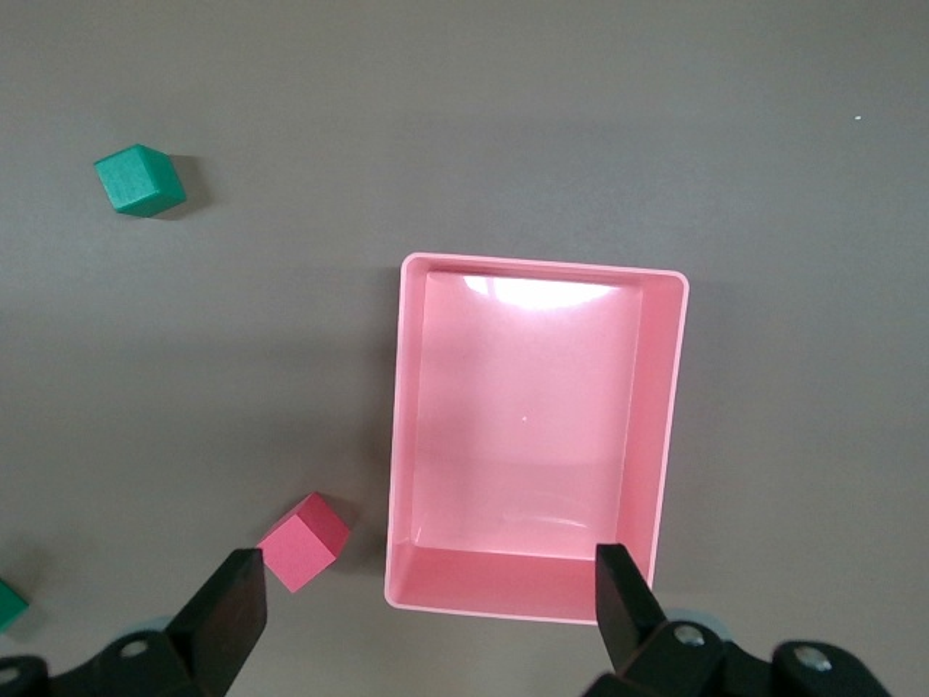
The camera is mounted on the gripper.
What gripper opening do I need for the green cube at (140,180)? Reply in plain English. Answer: The span of the green cube at (140,180) from edge to edge is 0.066 m.
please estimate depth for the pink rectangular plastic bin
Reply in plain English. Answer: The pink rectangular plastic bin lies at roughly 0.573 m from the camera.
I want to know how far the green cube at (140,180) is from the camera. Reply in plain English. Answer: The image puts the green cube at (140,180) at a depth of 0.517 m.
